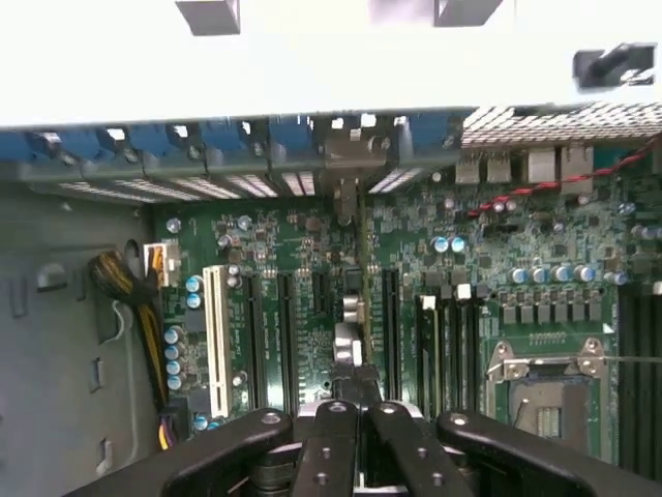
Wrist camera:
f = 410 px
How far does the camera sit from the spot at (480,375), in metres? 0.245 m
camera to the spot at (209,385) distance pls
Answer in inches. 9.5 in
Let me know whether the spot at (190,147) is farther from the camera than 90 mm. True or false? true
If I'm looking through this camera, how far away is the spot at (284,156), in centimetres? 13.2 cm
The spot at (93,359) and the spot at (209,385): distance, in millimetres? 76 mm
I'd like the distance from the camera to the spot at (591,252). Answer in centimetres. 24.4 cm
